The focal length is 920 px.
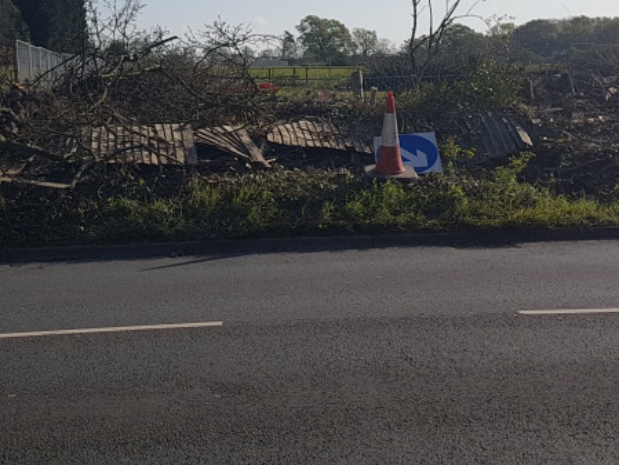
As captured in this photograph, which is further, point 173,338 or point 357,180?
point 357,180

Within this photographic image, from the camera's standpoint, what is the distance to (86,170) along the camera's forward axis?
11.7 meters

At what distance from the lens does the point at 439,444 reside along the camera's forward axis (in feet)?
16.1

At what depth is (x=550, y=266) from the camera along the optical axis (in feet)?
31.0

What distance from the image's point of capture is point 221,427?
5.12 metres

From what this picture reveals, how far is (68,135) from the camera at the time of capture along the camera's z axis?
12339 mm

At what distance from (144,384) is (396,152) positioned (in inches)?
281

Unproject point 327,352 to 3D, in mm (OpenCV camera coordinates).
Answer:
(114, 809, 6449)

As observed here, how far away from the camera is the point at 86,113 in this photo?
43.7 feet

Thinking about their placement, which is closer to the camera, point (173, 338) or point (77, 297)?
point (173, 338)

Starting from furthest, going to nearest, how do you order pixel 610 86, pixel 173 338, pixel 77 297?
pixel 610 86 → pixel 77 297 → pixel 173 338

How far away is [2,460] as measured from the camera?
15.4ft

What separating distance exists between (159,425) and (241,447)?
1.82 ft

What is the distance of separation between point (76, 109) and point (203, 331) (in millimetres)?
7443

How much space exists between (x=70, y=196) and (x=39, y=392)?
19.5ft

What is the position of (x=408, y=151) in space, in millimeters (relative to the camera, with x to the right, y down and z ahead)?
(1369, -1144, 12887)

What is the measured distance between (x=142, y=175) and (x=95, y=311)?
4.82 m

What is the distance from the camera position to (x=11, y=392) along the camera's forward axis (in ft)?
18.5

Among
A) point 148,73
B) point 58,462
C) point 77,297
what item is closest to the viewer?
point 58,462

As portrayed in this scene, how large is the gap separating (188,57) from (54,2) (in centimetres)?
2938

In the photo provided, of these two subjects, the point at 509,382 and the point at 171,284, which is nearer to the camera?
the point at 509,382

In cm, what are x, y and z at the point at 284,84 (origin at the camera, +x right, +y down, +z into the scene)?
(-49, -285, 1759)

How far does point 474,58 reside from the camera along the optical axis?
56.9 ft
